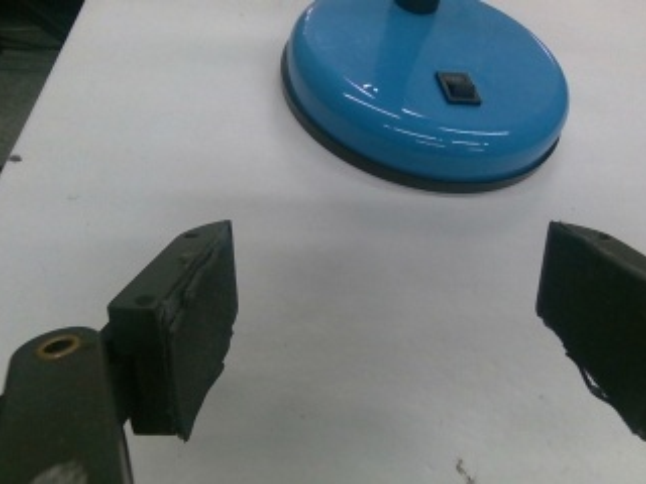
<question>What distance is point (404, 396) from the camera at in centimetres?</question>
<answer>About 13.0 centimetres.</answer>
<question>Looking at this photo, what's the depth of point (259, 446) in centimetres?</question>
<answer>I'd estimate 11.8 centimetres.</answer>
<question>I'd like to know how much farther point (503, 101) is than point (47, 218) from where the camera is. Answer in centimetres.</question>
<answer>Looks like 3.2 centimetres.</answer>
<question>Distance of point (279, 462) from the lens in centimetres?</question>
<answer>Roughly 11.6 centimetres from the viewpoint.</answer>
